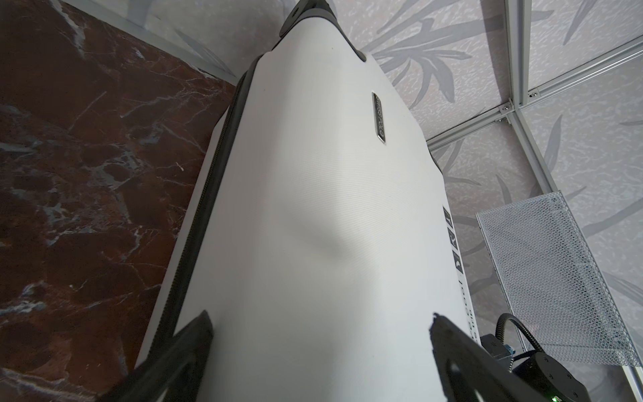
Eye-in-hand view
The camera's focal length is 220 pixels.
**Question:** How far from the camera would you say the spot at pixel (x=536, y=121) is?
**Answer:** Around 0.647m.

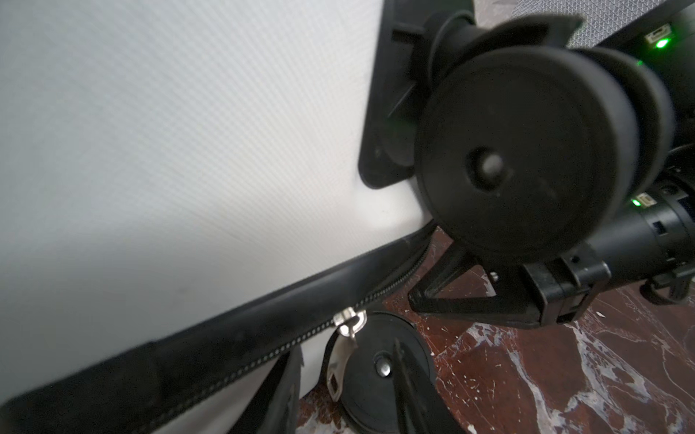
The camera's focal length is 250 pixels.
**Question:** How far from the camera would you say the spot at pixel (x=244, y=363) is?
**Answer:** Around 0.066m.

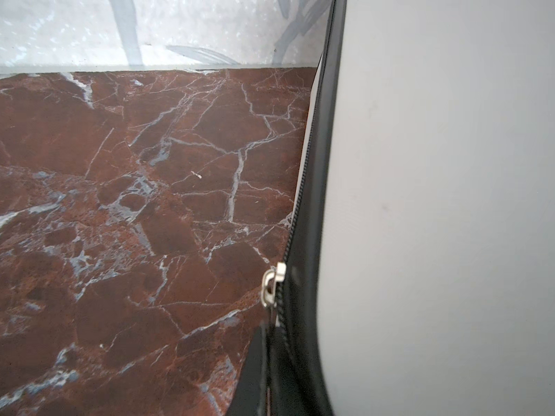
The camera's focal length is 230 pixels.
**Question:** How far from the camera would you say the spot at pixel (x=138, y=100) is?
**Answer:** Around 0.256m.

